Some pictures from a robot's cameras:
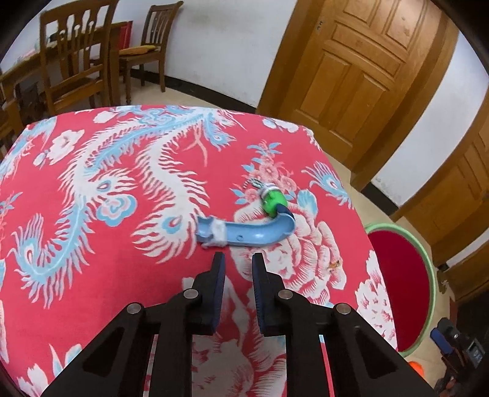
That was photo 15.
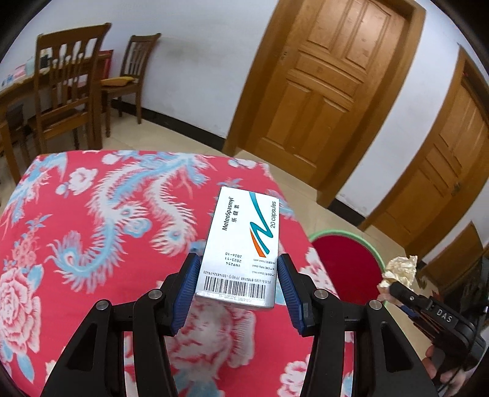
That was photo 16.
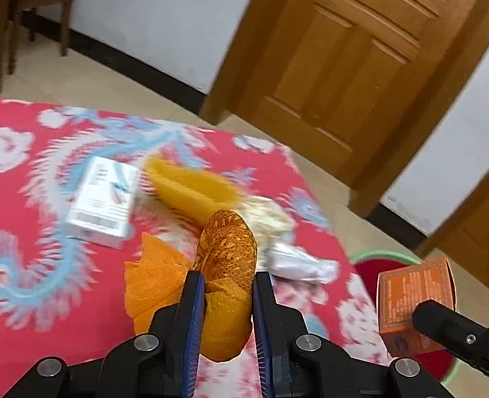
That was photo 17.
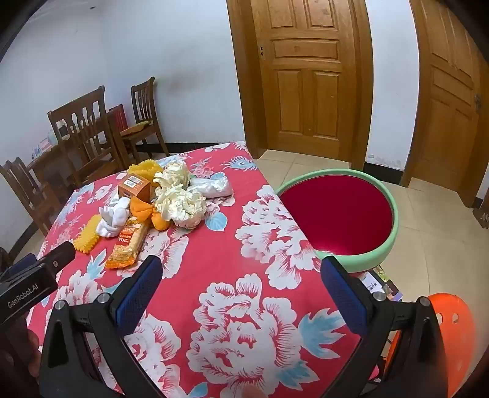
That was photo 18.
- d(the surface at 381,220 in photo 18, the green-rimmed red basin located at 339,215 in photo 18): 13 centimeters.
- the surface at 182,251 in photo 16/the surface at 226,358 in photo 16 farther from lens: The surface at 182,251 in photo 16.
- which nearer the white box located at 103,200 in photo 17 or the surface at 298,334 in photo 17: The surface at 298,334 in photo 17.
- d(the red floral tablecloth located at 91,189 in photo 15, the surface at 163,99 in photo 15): 158 centimeters.
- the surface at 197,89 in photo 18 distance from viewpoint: 141 centimeters.
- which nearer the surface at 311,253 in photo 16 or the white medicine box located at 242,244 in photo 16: The white medicine box located at 242,244 in photo 16.
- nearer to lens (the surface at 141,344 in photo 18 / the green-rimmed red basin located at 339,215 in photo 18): The surface at 141,344 in photo 18.
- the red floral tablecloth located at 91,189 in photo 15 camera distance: 14 centimeters.
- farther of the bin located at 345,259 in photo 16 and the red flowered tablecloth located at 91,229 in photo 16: The bin.
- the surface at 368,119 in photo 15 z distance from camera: 101 centimeters.
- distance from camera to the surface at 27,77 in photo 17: 126 centimeters.
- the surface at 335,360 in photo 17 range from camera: 7 centimeters.
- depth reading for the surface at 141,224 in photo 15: 14 centimeters.
